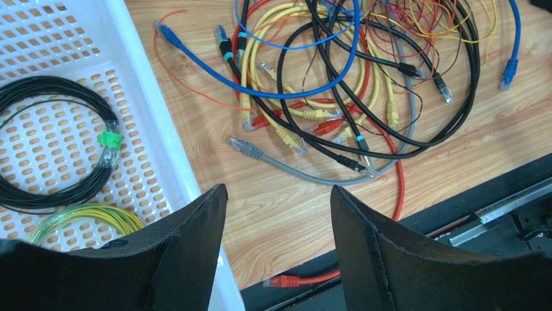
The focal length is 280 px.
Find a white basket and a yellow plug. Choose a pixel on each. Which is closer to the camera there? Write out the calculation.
White basket: at (70, 39), depth ≈ 27.9 cm
Yellow plug: at (292, 141), depth ≈ 31.4 cm
Comparison: 27.9 < 31.4
Answer: white basket
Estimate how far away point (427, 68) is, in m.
0.387
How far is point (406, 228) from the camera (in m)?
0.090
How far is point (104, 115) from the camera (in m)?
0.299
